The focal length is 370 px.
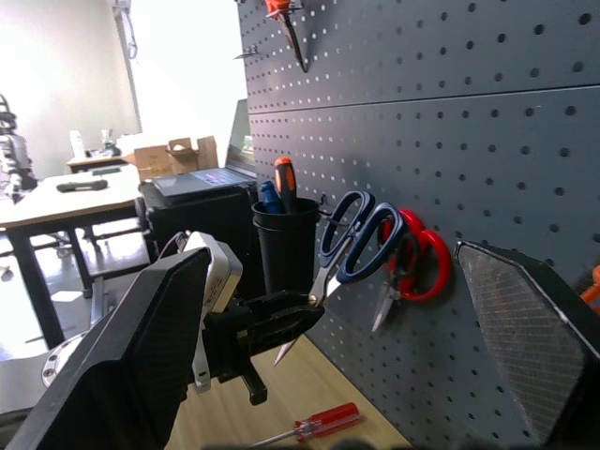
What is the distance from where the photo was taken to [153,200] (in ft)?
3.004

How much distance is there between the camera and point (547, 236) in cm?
23.4

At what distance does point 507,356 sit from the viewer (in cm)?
8.3

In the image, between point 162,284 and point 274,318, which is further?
point 274,318

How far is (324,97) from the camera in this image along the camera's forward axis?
1.404 ft

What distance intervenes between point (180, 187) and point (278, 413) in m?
0.661

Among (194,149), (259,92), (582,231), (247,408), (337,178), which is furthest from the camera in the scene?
(194,149)

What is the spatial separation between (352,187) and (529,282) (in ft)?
1.128

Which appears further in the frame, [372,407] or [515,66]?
[372,407]

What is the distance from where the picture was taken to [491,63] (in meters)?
0.240

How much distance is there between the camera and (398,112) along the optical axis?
1.063ft

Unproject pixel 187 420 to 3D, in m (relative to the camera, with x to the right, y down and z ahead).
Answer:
(-0.148, 0.267, 0.500)

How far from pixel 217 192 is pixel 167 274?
0.881 m

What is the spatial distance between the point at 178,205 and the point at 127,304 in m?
0.833

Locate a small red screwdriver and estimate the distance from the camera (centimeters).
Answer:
(315,424), 45.6 centimeters

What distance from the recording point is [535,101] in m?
0.222

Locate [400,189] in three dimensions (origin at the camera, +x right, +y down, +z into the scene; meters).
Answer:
(0.098, -0.033, 0.345)

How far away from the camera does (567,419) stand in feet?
0.215
